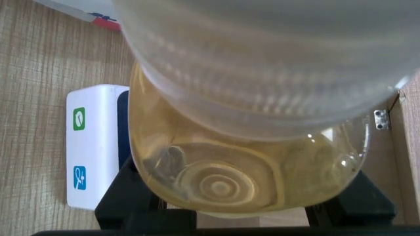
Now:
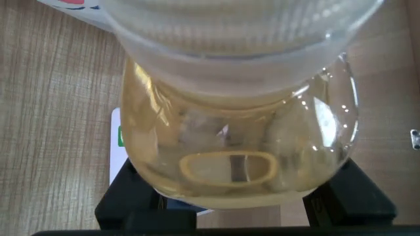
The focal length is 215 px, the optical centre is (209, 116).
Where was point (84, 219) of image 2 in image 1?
[38, 206]
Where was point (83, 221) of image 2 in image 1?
[37, 208]
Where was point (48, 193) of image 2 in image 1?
out of view
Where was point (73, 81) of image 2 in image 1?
[20, 63]
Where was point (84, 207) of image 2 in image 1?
[39, 194]
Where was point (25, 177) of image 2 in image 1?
out of view
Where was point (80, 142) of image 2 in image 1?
[31, 127]
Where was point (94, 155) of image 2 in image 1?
[48, 141]
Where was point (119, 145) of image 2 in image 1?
[75, 129]
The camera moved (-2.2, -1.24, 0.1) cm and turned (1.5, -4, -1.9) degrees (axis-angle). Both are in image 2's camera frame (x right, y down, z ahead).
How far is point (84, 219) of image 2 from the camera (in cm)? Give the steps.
In image 1: (38, 206)
Lens distortion: small
Without the rotation = (38, 206) rotated by (-1.5, 4, 1.9) degrees = (57, 203)
Parallax in x = 57 - 84 = -27 px
Pixels from centre = 57 - 209 = -152 px
Depth = (focal length * move right - pixels from centre * move ahead) / parallax = (215 * (-2.2) - (-152) * 0.1) / (-27) = (-473 - (-15.2)) / (-27) = -457.8 / (-27) = 17.0 cm
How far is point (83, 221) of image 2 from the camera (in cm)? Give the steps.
In image 1: (37, 208)
Lens distortion: small
Without the rotation = (37, 208) rotated by (-1.5, 4, 1.9) degrees = (56, 204)
Parallax in x = 56 - 83 = -27 px
Pixels from centre = 56 - 209 = -153 px
Depth = (focal length * move right - pixels from centre * move ahead) / parallax = (215 * (-2.2) - (-153) * 0.1) / (-27) = (-473 - (-15.3)) / (-27) = -457.7 / (-27) = 17.0 cm
